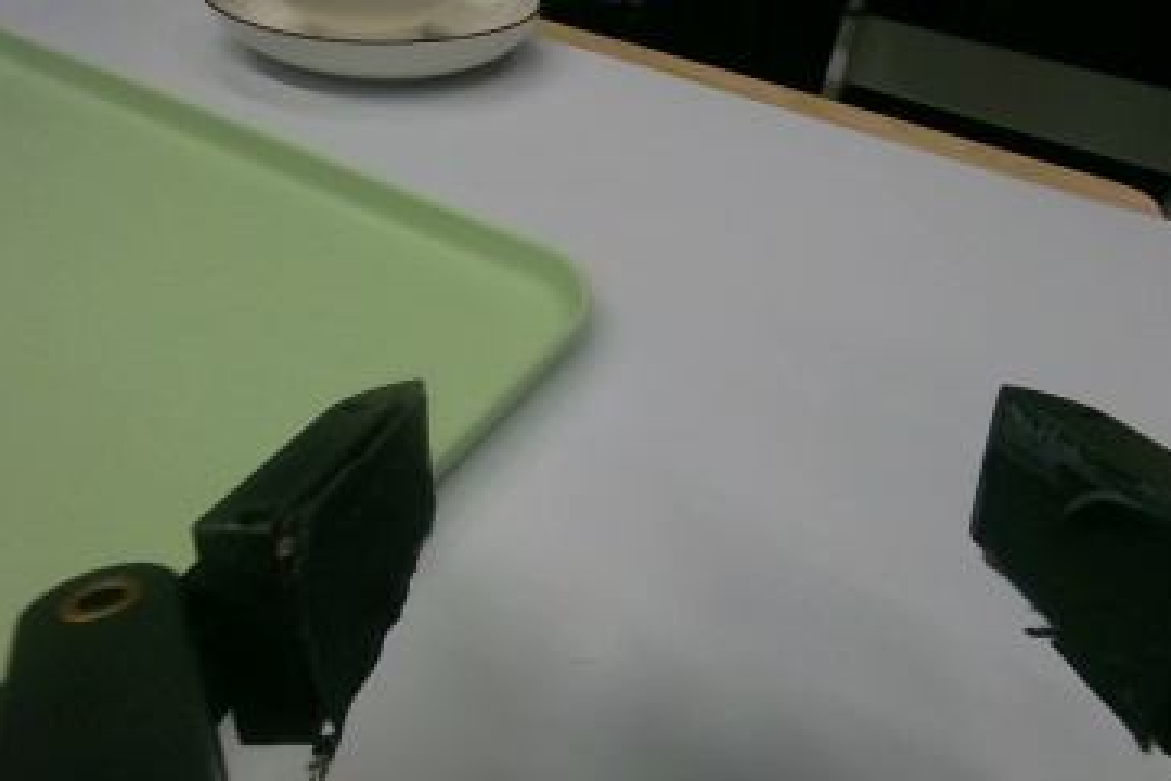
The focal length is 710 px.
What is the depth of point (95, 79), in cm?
31.7
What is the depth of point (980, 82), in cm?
152.4
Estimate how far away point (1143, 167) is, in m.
1.47
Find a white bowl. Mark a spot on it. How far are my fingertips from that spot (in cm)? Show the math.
Where the fingertips would meet: at (689, 431), depth ≈ 11.2 cm
White bowl: at (421, 53), depth ≈ 34.5 cm
Ahead = object depth - fingertip depth = 34.5 - 11.2 = 23.3 cm
Right of the fingertips ≈ -11.3 cm
Down from the fingertips ≈ -17.1 cm
Distance = √(ahead² + right² + down²) = √(23.3² + (-11.3)² + (-17.1)²) = 31.0 cm
